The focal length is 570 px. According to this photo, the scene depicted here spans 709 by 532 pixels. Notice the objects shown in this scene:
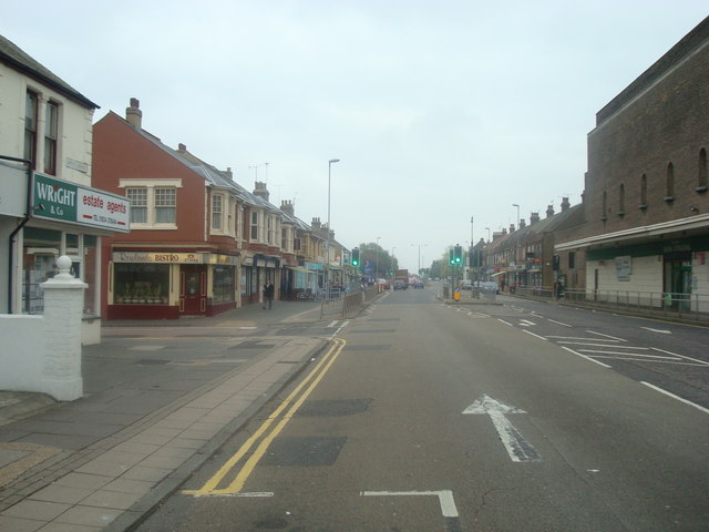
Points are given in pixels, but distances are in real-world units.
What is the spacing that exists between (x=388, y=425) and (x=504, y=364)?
5.71 meters

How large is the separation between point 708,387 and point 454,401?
4.59m

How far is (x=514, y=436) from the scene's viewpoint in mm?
6707

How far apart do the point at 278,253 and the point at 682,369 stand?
99.1 ft

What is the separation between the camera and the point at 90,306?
15.7m

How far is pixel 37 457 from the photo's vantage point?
579cm

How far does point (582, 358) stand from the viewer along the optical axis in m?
13.1

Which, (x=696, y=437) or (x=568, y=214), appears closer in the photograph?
(x=696, y=437)

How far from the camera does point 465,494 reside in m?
4.89

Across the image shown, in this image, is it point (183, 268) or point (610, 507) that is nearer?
point (610, 507)

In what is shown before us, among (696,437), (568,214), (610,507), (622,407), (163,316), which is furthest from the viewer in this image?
(568,214)

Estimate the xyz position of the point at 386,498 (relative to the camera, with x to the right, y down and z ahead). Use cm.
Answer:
(27, 197, 485)

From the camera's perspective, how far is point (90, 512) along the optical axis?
454cm

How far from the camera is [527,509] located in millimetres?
4586

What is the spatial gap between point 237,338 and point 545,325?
39.2 ft

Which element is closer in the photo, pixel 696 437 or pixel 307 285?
pixel 696 437

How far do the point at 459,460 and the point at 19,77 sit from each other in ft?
41.1

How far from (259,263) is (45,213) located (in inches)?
917

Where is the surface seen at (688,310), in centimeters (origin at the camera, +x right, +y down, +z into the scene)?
(1478, 198, 2527)

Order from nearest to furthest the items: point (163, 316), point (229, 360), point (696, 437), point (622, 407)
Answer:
point (696, 437) < point (622, 407) < point (229, 360) < point (163, 316)

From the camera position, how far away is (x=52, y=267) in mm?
14375

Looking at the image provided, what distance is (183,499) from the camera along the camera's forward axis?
4941 millimetres

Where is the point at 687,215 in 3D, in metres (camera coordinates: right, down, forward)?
(16.35, -2.48, 28.05)
